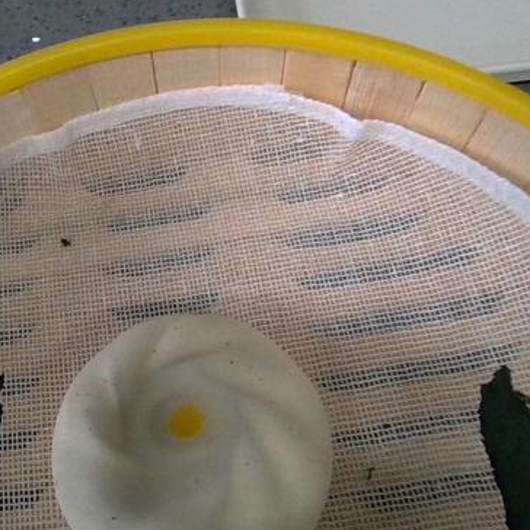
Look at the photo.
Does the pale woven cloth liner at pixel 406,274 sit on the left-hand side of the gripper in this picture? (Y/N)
N.
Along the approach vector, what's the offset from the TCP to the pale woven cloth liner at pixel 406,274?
~53 mm.
